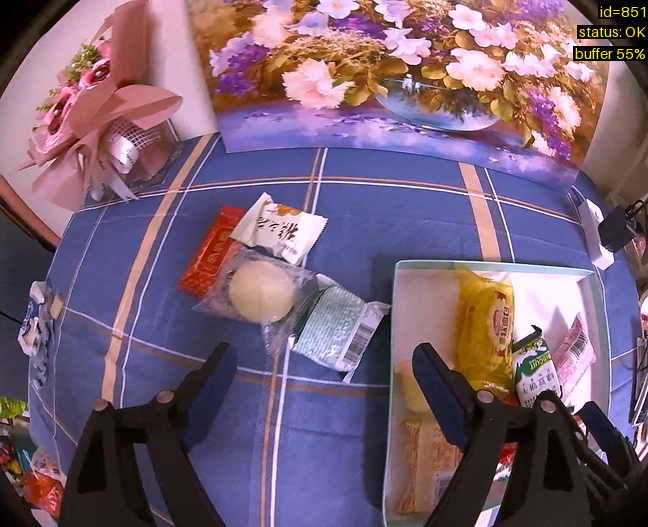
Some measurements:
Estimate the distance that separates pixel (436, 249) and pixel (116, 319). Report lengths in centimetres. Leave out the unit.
39.9
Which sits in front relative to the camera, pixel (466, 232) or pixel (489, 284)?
pixel (489, 284)
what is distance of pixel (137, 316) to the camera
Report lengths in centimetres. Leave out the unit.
23.9
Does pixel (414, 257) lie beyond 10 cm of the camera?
yes
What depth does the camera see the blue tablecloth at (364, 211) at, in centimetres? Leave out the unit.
26.4
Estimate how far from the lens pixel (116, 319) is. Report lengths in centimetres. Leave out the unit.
24.1
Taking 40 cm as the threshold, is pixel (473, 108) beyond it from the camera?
no
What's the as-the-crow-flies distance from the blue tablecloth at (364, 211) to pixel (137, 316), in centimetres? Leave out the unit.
30.0
